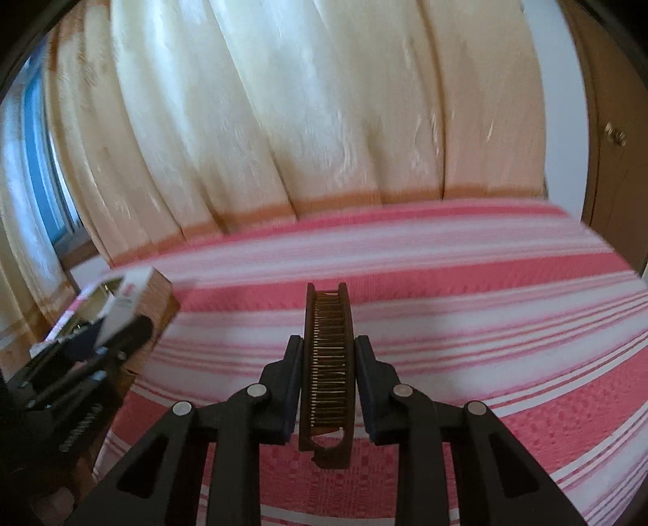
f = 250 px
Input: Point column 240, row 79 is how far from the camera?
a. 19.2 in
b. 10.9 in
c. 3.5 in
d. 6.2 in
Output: b. 10.9 in
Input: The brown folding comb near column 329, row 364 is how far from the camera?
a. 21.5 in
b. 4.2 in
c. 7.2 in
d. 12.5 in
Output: b. 4.2 in
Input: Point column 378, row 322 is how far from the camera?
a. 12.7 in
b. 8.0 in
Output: b. 8.0 in
